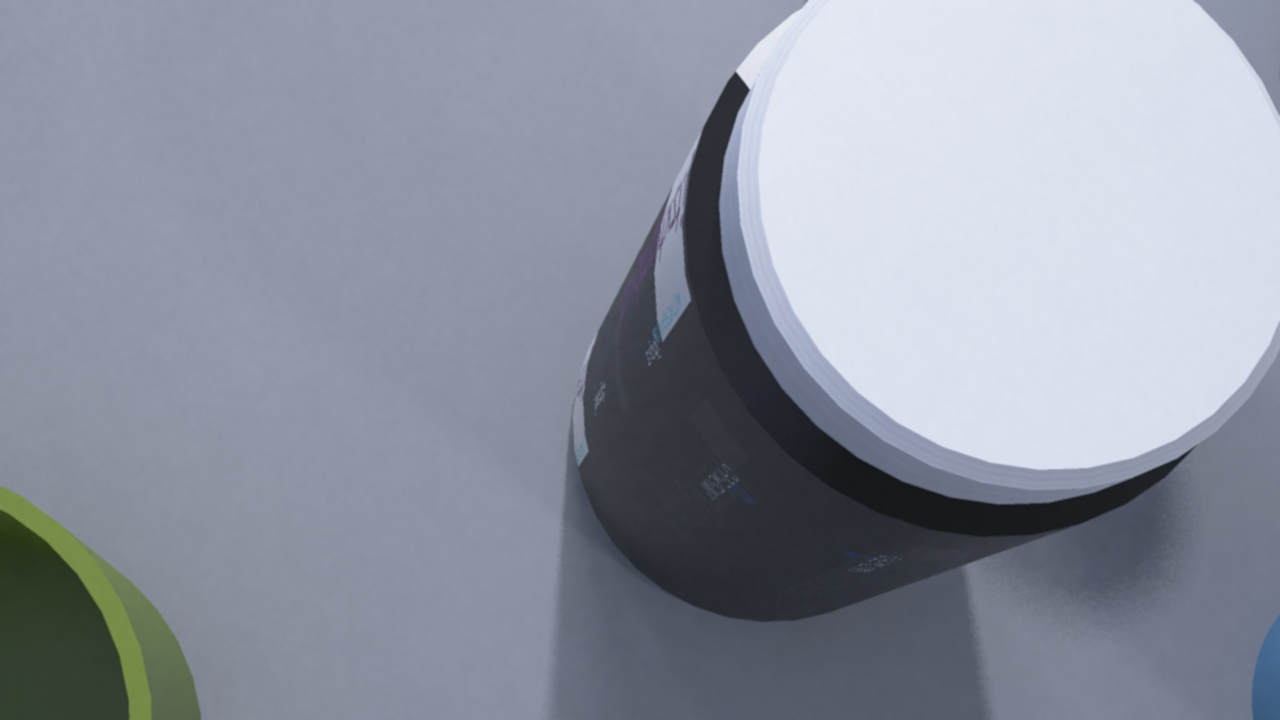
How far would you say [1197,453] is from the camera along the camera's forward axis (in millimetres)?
368

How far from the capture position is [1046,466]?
0.201 meters

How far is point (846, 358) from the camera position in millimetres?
200

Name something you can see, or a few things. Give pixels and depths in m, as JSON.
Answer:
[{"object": "jar", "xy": [933, 296], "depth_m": 0.203}]

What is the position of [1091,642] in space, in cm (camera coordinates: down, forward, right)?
(5.6, 35.6, 8.9)

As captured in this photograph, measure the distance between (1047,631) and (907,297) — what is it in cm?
17.1

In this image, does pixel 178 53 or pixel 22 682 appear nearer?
pixel 22 682

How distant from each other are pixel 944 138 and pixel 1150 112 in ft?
0.085

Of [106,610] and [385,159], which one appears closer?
[106,610]

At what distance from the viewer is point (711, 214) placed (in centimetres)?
22.0

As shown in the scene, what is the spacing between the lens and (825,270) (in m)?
0.202

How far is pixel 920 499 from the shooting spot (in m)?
0.216

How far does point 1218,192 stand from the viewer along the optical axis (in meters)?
0.212

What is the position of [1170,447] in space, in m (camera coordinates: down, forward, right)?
(0.010, 0.204, 0.060)

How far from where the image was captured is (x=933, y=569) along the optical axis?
0.841ft

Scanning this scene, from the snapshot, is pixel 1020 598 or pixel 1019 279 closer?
pixel 1019 279

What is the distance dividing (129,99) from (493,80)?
0.234ft

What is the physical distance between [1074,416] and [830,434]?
0.028 meters
